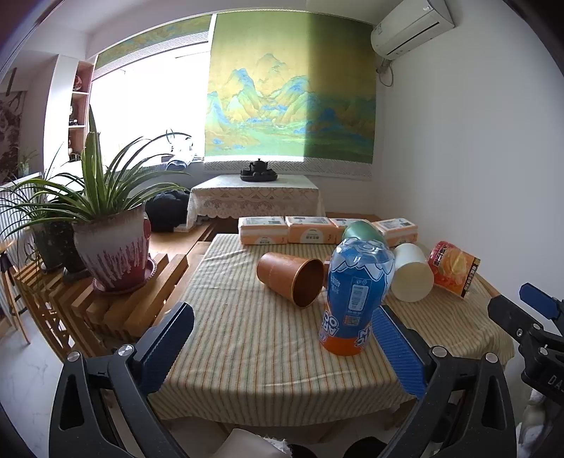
Mirror the photo across its vertical centre line. From the potted plant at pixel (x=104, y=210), which way is the brown cup at pixel (x=294, y=277) now, right or left? Left
If paper is unrolled rightward across the image from beyond both, which of the potted plant or the brown cup at pixel (x=294, y=277) vanishes under it second? The brown cup
Towing the potted plant and the green cup at pixel (x=361, y=229) away from the lens together, is the potted plant the trailing one? Yes
If the potted plant were picked up and set down right beside the green cup at pixel (x=361, y=229), would it have moved mostly toward the camera or away from the camera? Away from the camera
